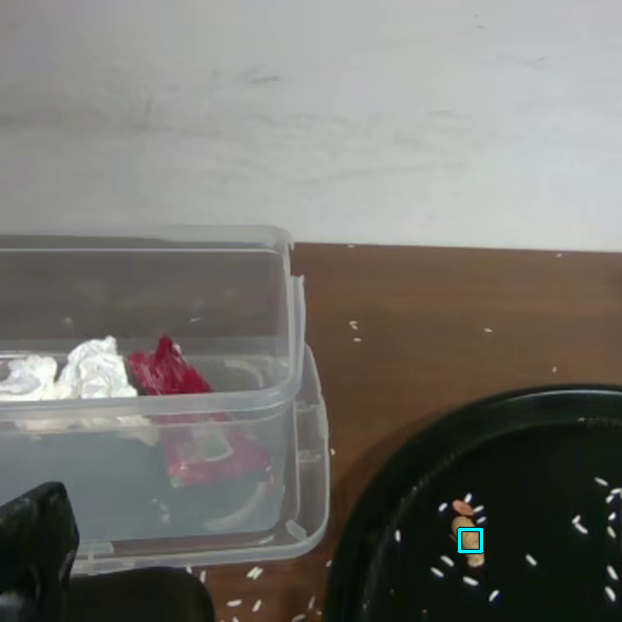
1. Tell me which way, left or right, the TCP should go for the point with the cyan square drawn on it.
I'd say right.
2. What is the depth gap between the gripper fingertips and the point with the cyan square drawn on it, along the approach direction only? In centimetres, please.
13.5 centimetres ahead.
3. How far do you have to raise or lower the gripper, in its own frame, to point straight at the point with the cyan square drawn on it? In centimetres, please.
Looks like 15.8 centimetres down.
